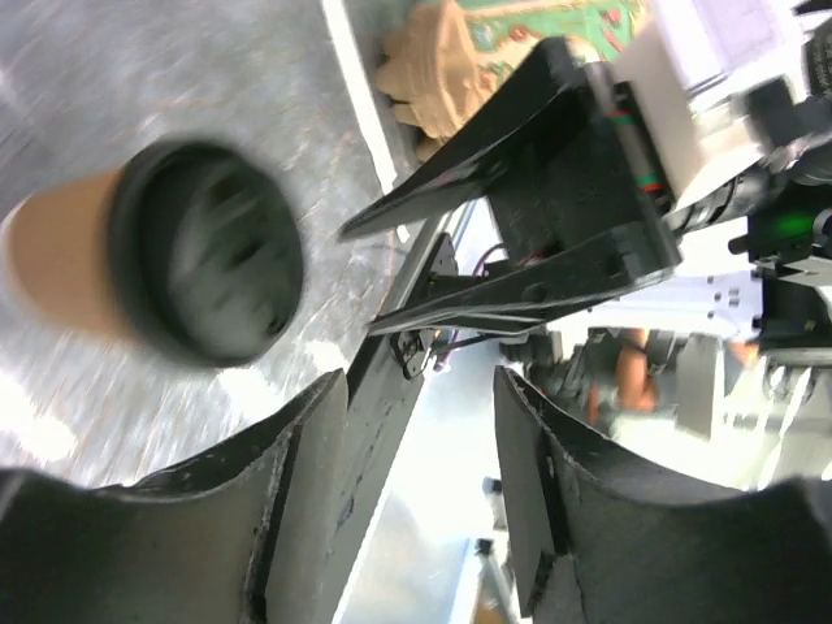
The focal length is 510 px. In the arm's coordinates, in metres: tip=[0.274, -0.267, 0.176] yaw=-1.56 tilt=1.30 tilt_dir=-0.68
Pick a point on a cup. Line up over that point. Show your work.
Cup: at (182, 254)
Spot straight below the gripper: (206, 362)
Offset right in the image ≈ -0.019 m
Offset up in the image ≈ 0.037 m
Image right, in the arm's axes = (cos(yaw), sin(yaw)) = (cos(-1.56), sin(-1.56)) = (0.011, -1.000)
Image up, in the arm's axes = (-sin(yaw), cos(yaw)) = (1.000, 0.011)
Move = offset right × image right + offset up × image up = -0.019 × (0.011, -1.000) + 0.037 × (1.000, 0.011) = (0.037, 0.019) m
Target = tip + move = (0.274, -0.267) + (0.037, 0.019) = (0.311, -0.248) m
Distance to move = √(0.037² + 0.019²) = 0.042 m
Lined up already (within 0.02 m)? 0.042 ≥ 0.02, so no
